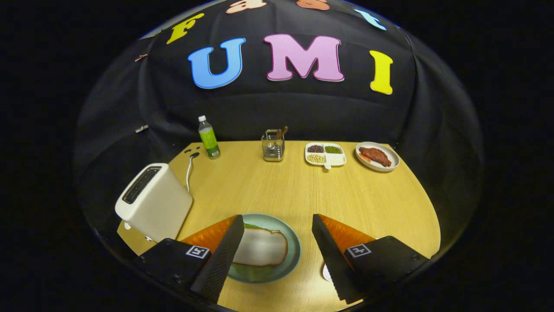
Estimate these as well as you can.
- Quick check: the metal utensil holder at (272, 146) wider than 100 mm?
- No.
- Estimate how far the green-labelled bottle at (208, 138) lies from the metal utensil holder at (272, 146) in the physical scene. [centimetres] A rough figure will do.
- ~28 cm
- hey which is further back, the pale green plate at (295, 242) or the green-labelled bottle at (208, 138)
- The more distant is the green-labelled bottle.
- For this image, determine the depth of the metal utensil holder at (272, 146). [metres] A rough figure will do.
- Roughly 0.51 m.
